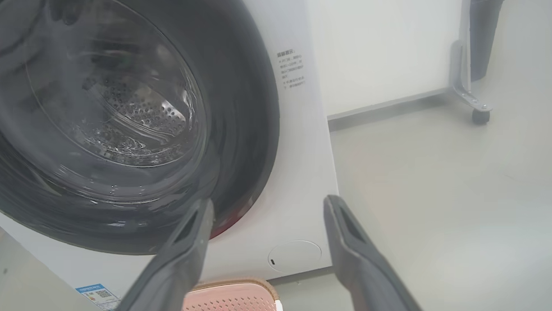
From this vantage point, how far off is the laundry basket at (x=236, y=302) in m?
Estimated at 0.476 m.
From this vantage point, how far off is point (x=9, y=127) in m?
Estimated at 0.364 m.
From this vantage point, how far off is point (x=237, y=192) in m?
Estimated at 0.375 m.
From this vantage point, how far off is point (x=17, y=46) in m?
Estimated at 0.317 m.
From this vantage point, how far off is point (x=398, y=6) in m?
Estimated at 0.824 m.
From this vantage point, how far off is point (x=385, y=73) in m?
Estimated at 0.920 m.
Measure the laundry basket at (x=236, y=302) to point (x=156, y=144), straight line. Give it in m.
That's roughly 0.310 m.
